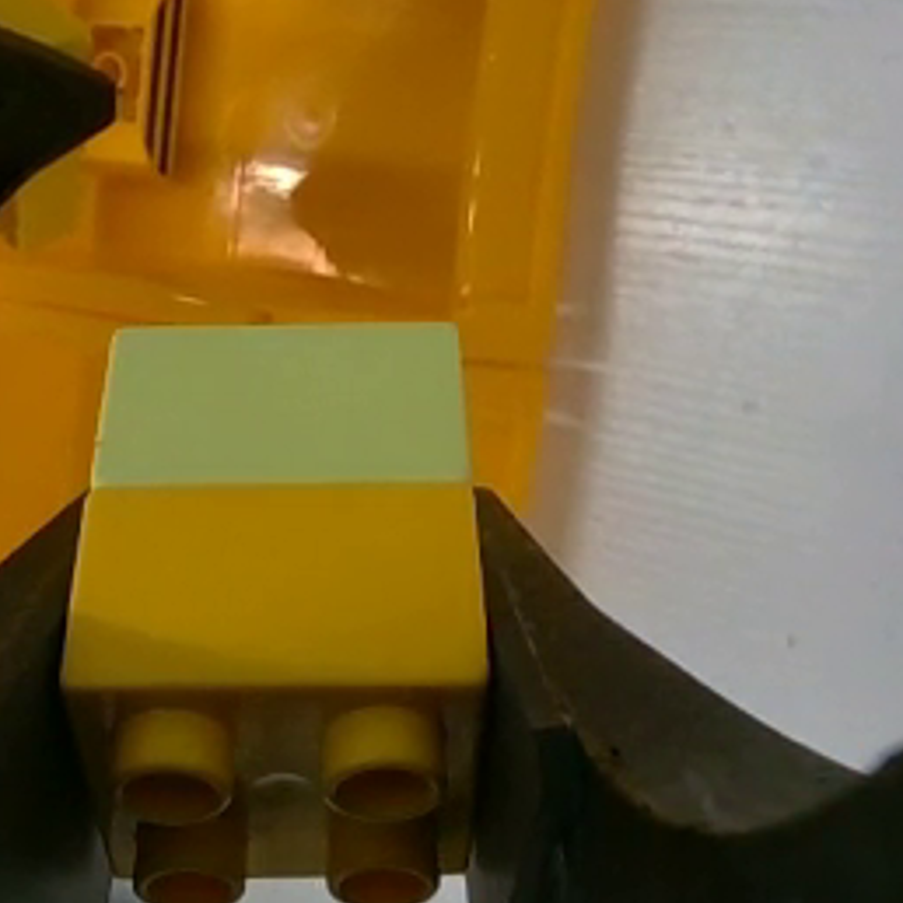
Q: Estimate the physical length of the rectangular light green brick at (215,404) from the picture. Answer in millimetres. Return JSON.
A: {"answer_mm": 32}
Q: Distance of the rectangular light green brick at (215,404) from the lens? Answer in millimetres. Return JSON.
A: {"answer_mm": 120}
